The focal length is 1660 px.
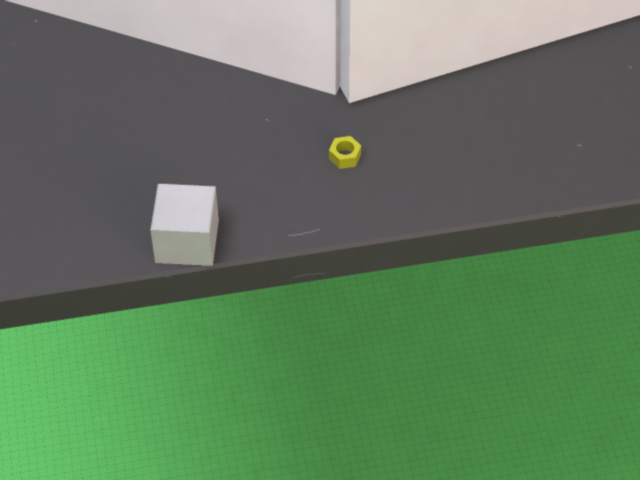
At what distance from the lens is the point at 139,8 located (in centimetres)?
99.2

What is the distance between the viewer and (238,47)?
0.985 metres

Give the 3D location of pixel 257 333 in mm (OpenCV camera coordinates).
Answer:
(-75, 113, 2003)

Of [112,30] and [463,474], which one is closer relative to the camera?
[112,30]

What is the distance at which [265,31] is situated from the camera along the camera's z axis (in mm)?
965

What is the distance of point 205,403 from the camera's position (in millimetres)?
1945

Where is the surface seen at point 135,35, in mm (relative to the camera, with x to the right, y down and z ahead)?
(-112, -125, 1013)

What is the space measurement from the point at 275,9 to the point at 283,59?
0.132 feet

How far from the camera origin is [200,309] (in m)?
2.025

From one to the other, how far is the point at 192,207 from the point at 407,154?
5.44 inches

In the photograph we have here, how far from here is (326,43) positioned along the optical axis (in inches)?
37.54

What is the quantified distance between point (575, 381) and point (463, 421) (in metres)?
0.145

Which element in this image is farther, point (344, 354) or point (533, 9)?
point (344, 354)

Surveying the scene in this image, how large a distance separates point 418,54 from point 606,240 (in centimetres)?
116.2

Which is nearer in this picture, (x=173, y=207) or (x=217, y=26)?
(x=173, y=207)

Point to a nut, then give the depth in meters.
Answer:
[342, 146], 0.957 meters

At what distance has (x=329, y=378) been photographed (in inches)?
77.35

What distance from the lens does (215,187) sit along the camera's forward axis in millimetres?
905
